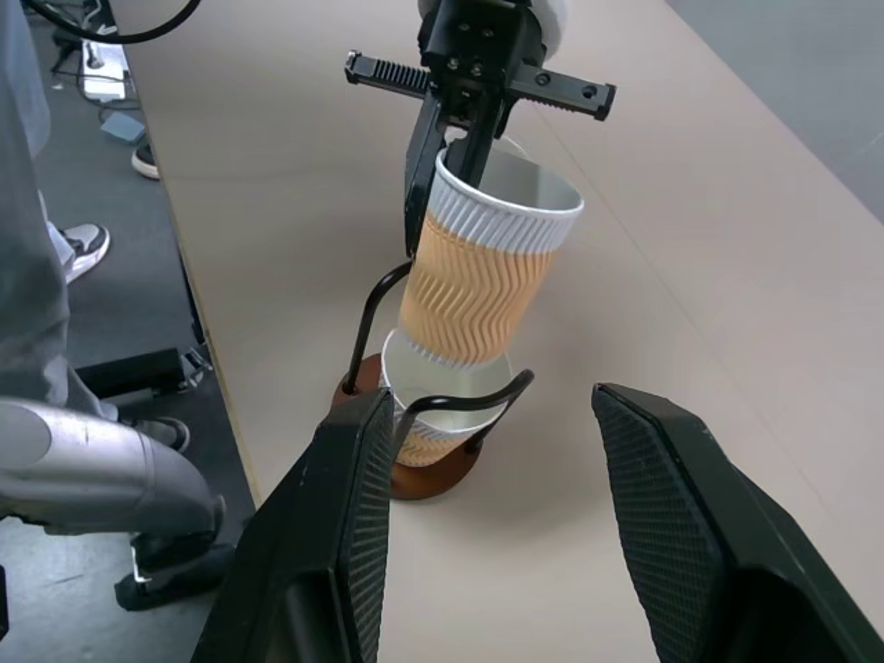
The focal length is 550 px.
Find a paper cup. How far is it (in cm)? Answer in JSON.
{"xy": [492, 235], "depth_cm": 21.2}
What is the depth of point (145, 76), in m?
0.471
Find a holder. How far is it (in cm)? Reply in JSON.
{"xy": [412, 482], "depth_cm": 33.2}
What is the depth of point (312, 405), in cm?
35.9
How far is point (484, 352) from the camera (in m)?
0.257
